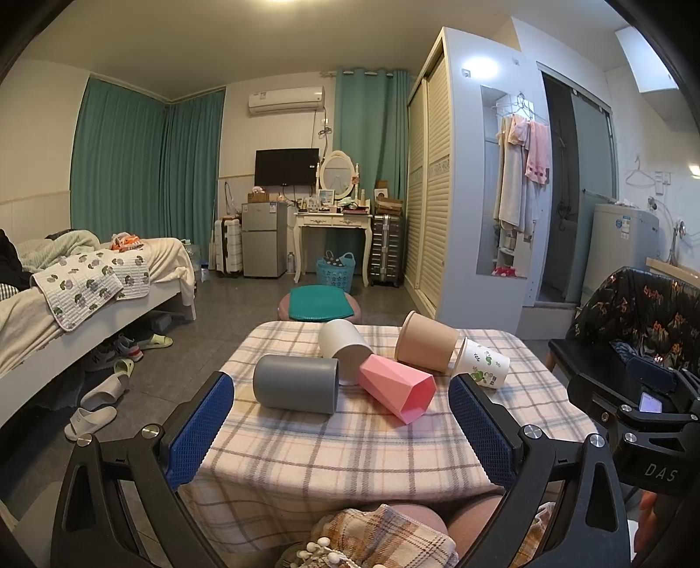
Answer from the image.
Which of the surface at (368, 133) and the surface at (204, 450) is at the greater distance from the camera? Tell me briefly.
the surface at (368, 133)
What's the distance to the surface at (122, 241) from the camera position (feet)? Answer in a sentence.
It's roughly 4.3 ft from the lens.
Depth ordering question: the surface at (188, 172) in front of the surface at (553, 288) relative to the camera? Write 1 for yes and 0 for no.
0
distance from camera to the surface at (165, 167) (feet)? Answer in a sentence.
It's about 9.4 ft away.
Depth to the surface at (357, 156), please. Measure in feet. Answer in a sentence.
It's about 8.8 ft away.
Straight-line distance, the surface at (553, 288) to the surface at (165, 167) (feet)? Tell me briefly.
approx 16.3 ft
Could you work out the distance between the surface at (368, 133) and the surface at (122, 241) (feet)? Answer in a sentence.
The distance is about 8.6 ft.
